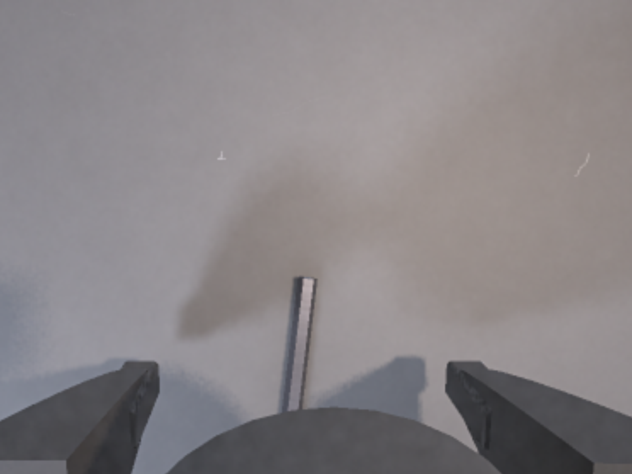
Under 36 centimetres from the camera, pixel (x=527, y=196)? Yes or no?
Yes.

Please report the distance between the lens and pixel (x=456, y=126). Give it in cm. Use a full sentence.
Measured from the camera, pixel (x=456, y=126) is 17.1 centimetres away.

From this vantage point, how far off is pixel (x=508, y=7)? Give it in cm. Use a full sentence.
The photo places pixel (x=508, y=7) at a depth of 17.4 centimetres.

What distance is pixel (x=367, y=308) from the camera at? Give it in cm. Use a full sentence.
Relative to the camera, pixel (x=367, y=308) sits at a depth of 16.6 centimetres.

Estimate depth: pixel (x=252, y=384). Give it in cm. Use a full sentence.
The depth at pixel (x=252, y=384) is 16.1 centimetres.

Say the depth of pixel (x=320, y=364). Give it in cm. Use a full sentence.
Pixel (x=320, y=364) appears at a camera distance of 16.4 centimetres.

